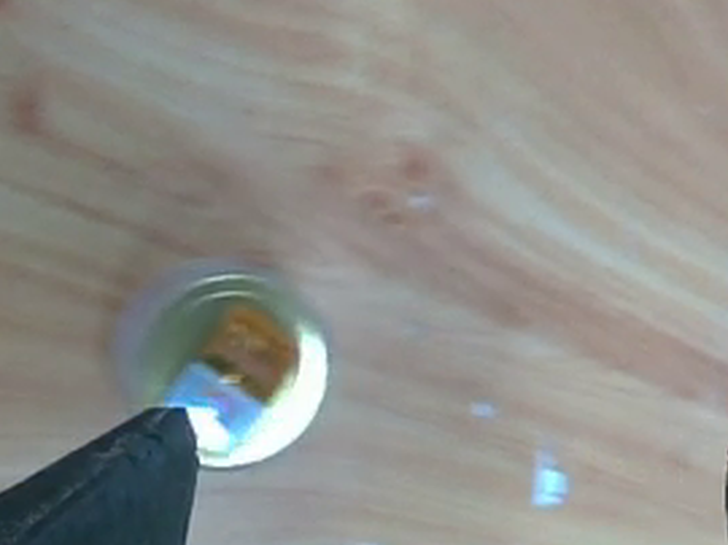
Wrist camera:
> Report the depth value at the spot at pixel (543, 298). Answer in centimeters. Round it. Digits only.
25
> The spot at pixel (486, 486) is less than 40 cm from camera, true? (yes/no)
Yes.
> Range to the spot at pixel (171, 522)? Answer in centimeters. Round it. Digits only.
14
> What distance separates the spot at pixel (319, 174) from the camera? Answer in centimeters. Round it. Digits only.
22
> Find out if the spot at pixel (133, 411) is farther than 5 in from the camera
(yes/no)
Yes.
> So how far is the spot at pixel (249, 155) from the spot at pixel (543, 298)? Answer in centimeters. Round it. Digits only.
8
